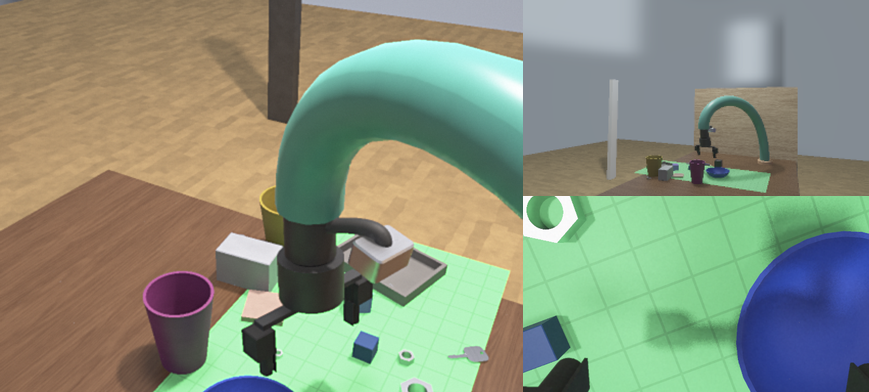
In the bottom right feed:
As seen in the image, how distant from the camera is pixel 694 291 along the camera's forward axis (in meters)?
0.207

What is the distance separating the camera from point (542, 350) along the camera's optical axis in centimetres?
18.6

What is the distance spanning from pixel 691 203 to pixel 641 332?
0.088m

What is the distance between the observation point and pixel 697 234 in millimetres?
201

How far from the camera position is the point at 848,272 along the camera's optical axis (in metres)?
0.202

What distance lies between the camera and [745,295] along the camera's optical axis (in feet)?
0.686

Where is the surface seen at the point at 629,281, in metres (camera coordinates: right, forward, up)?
(-0.042, 0.204, 0.008)

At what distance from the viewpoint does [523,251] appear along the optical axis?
19.8cm

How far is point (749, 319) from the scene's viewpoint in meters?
0.194

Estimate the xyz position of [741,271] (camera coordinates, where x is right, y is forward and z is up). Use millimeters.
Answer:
(29, 206, 14)

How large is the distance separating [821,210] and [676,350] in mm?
128

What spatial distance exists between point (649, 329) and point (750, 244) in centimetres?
8.5

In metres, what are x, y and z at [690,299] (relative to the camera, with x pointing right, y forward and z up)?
(-0.004, 0.208, -0.004)

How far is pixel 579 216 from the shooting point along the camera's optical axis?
184 millimetres

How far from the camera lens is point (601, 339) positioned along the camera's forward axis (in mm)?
210
